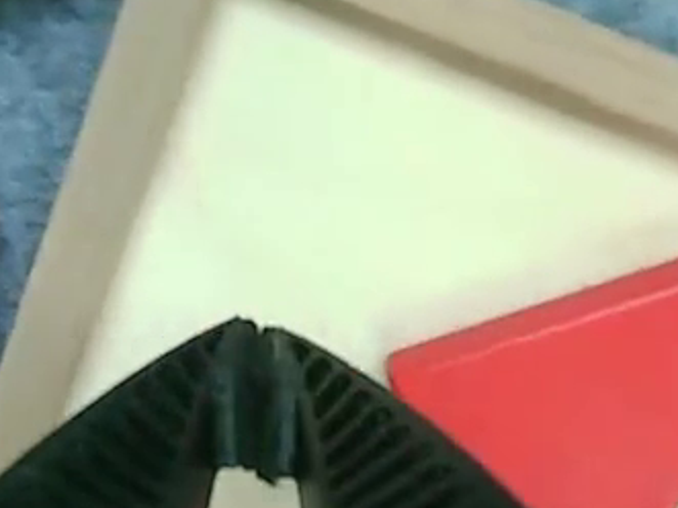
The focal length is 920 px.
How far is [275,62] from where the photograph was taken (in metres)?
0.130

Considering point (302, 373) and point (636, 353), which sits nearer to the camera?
point (302, 373)

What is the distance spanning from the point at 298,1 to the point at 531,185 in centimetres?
4.3

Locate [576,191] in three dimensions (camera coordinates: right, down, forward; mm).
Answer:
(35, -9, 135)

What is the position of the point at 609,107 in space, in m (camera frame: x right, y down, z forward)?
(0.037, -0.020, 0.128)

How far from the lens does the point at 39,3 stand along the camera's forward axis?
13.1 centimetres

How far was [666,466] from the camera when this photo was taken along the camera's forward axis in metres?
0.142

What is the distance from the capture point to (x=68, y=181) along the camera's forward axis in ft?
0.431

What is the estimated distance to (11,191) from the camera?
141mm

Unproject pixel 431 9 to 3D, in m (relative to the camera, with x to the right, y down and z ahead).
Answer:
(0.013, -0.033, 0.123)

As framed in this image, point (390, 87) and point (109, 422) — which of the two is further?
point (390, 87)

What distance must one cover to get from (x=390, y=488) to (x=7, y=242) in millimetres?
79

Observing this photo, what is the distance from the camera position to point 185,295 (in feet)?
0.468

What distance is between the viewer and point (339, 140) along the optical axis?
134 mm

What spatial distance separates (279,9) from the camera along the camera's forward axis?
127 millimetres

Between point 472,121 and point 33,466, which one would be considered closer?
point 33,466

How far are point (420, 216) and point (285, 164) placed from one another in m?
0.021

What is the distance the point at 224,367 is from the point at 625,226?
0.063 meters

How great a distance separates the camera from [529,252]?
0.138 meters
